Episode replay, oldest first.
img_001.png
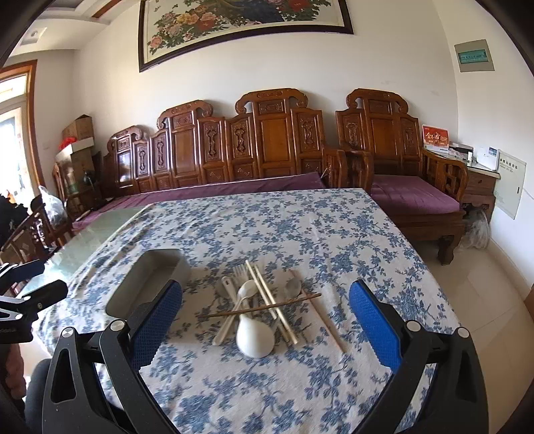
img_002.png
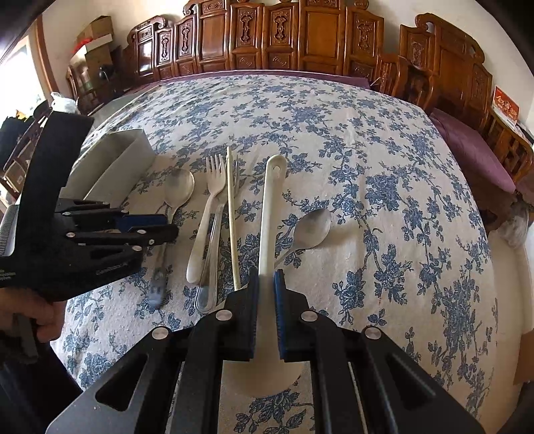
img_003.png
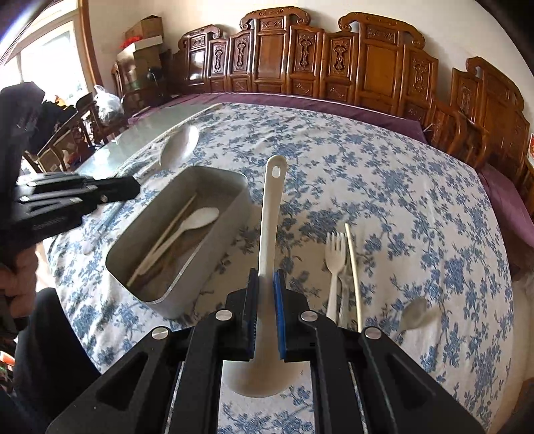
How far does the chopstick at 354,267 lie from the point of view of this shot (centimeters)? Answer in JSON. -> {"result_cm": 21.5}
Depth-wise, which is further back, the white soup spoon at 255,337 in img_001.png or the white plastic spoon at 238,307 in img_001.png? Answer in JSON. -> {"result": "white plastic spoon"}
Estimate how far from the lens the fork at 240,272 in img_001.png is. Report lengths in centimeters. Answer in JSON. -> {"result_cm": 42.4}
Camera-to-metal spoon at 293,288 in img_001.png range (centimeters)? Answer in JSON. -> {"result_cm": 35.3}
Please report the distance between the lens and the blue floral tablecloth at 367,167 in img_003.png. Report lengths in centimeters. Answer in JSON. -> {"result_cm": 36.6}
